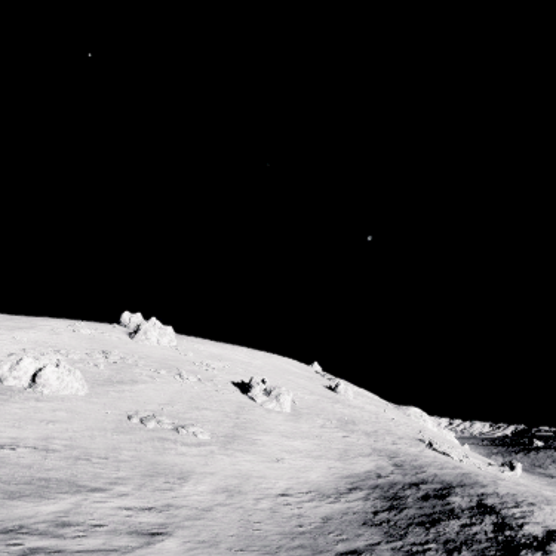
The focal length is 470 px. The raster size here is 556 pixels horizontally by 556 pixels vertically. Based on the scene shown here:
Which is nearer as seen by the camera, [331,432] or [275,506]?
[275,506]

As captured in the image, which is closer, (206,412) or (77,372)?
(77,372)

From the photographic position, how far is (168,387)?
162 feet

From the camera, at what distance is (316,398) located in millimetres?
69114

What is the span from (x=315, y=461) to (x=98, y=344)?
34038 millimetres

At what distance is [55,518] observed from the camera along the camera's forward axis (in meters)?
18.2

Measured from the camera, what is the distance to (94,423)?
1330 inches

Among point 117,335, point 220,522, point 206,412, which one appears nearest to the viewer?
point 220,522

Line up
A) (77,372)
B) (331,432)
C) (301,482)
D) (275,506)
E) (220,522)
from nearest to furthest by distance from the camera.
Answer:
1. (220,522)
2. (275,506)
3. (301,482)
4. (77,372)
5. (331,432)

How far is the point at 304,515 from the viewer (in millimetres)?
24061

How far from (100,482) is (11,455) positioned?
211 inches

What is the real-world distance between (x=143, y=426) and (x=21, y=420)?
8.68m

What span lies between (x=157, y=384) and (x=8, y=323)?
23.6m

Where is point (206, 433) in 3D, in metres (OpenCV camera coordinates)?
(-5.83, 13.01, 37.02)

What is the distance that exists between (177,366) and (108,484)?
117ft

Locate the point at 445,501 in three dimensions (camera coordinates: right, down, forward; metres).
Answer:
(10.38, 14.12, 27.80)

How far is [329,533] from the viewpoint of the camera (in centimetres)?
2107

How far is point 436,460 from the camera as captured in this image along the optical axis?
43.8m

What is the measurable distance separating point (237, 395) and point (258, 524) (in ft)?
110

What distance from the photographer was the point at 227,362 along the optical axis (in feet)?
230

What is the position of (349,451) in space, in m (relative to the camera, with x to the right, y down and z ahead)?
(6.69, 16.77, 42.89)

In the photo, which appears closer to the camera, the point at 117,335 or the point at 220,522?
the point at 220,522

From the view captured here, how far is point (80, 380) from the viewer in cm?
4035
